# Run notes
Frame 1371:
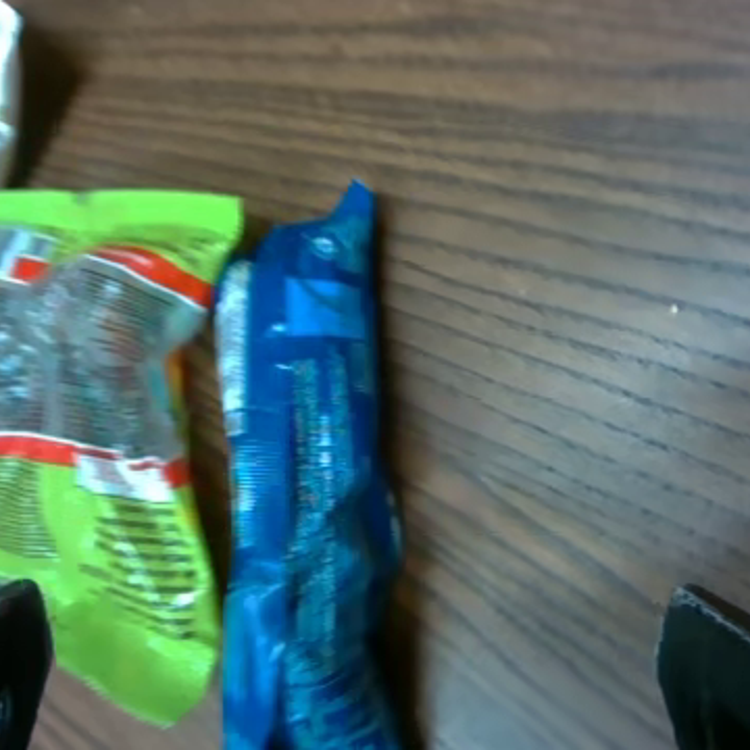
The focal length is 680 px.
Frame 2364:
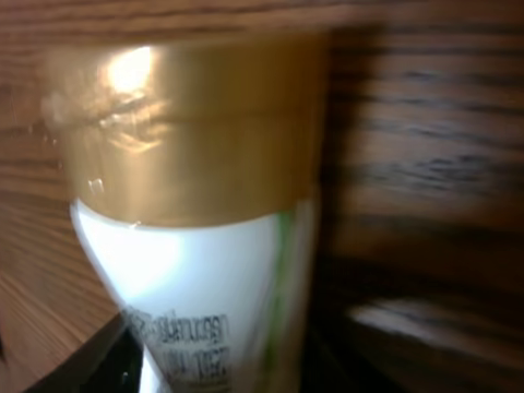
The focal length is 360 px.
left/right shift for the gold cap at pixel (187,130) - Left: 0.2 in.
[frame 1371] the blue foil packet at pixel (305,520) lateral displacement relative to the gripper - Left: 0.5 in.
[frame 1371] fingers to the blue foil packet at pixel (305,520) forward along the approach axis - 2.6 in.
